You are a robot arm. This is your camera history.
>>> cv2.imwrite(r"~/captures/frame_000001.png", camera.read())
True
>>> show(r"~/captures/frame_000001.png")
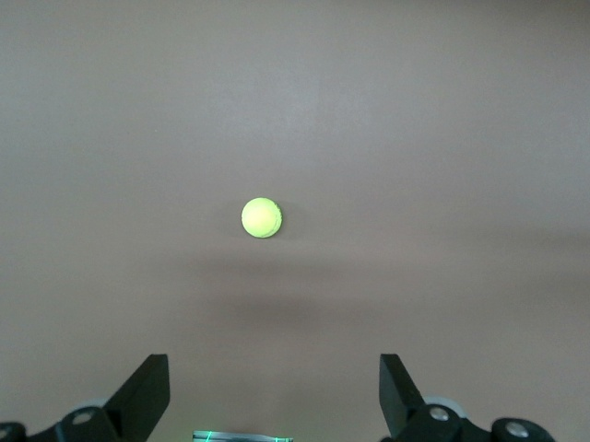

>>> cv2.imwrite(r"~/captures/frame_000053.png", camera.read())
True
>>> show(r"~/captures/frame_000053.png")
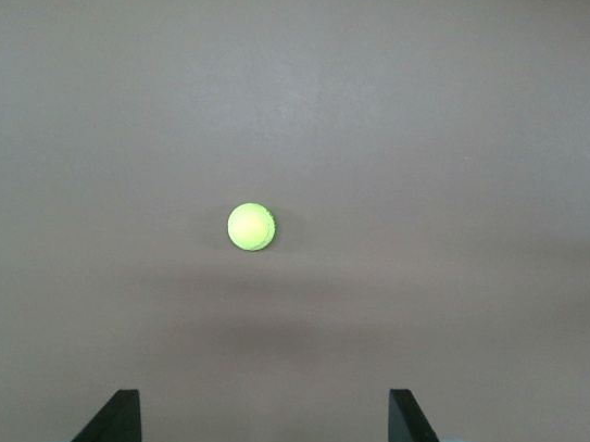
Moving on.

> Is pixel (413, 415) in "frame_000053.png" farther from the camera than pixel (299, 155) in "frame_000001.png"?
nope
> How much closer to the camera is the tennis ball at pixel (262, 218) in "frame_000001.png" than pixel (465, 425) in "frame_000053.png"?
87 mm
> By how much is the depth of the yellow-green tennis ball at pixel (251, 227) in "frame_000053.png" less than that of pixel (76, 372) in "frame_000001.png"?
96 mm
